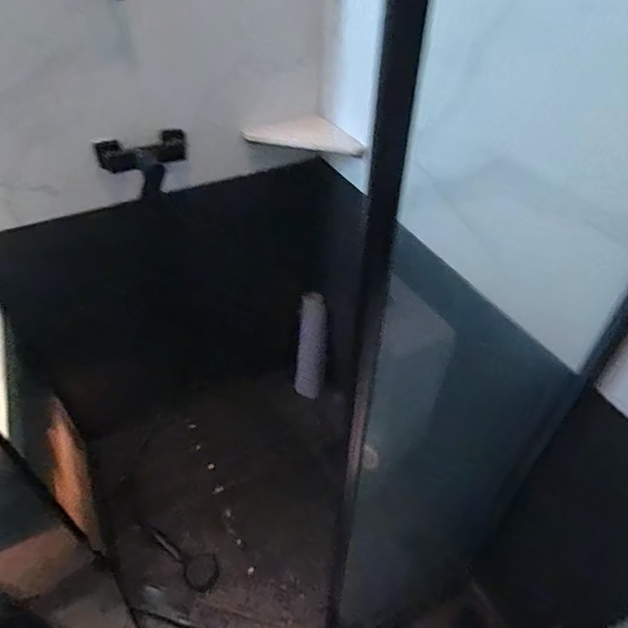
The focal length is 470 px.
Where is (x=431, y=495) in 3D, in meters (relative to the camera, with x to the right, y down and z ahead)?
(0.364, 0.561, 1.458)

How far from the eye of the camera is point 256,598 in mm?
1422

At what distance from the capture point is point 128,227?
135.3 centimetres

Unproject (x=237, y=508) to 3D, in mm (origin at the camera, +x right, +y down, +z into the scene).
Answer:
(-260, 660, 1599)

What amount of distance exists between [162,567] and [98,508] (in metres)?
0.28

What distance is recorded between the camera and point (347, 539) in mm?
1471

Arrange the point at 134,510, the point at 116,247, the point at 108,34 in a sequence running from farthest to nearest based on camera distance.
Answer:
1. the point at 134,510
2. the point at 116,247
3. the point at 108,34

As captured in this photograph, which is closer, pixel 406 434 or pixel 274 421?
pixel 406 434

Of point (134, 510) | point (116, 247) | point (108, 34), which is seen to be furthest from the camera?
point (134, 510)

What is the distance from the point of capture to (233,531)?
155.9 centimetres

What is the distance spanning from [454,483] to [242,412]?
75.8 cm

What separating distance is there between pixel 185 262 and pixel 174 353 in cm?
31.8

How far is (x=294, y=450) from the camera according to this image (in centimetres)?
165.7

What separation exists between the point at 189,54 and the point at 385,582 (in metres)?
1.51

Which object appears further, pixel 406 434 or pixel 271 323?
pixel 271 323

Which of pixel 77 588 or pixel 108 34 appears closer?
pixel 108 34

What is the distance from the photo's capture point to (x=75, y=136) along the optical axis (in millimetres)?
1075

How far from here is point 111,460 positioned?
1552mm

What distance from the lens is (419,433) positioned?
137.8cm

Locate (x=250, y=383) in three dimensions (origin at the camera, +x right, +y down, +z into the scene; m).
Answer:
(-0.231, 0.256, 1.725)

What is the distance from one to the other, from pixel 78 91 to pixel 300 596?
1463 millimetres

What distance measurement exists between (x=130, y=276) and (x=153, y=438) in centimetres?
56.2

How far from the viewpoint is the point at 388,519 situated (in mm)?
1462
